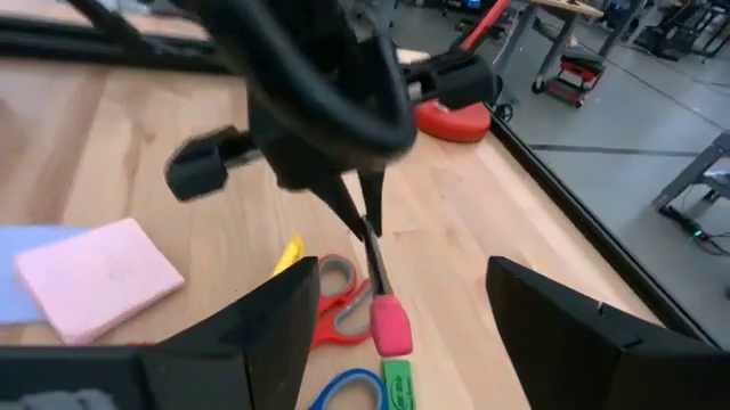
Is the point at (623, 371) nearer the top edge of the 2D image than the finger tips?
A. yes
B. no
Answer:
B.
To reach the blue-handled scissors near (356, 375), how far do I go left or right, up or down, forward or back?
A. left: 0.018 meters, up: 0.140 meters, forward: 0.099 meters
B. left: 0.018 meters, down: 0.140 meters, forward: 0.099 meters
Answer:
B.
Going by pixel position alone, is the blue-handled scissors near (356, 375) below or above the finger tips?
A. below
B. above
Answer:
A.
